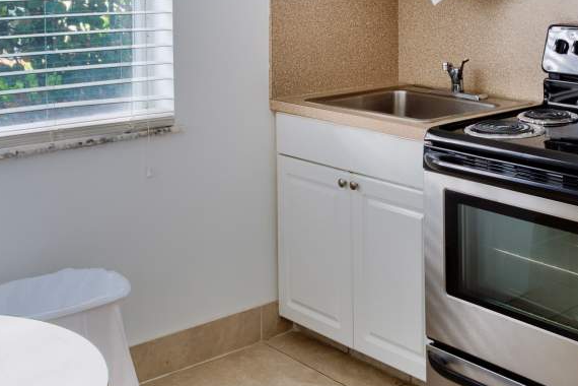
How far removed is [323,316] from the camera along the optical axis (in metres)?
3.74

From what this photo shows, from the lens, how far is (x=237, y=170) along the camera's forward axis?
12.4 feet

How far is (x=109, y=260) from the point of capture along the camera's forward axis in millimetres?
3532

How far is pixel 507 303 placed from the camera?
9.42 ft

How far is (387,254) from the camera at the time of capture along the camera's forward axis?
3385 mm

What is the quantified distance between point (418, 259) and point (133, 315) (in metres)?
0.99

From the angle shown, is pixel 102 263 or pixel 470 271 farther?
pixel 102 263

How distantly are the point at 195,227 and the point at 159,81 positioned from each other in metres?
0.52

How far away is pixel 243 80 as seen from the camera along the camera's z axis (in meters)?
3.75

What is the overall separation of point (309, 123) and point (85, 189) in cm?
78

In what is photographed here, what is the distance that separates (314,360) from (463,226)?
40.3 inches

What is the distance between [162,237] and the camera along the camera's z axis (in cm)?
365

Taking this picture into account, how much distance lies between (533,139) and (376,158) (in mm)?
621

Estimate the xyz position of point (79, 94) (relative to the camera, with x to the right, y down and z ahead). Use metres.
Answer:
(-0.66, -0.31, 3.43)

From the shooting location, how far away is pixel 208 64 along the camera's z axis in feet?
12.0

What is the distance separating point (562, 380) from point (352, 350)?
44.0 inches

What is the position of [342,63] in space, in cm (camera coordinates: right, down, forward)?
(20, -48, 396)

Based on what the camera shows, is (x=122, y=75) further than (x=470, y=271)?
Yes

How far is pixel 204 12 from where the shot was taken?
3604 millimetres

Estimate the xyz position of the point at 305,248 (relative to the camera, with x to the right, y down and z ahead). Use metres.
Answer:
(0.06, 0.20, 3.78)

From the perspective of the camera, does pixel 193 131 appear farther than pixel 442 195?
Yes
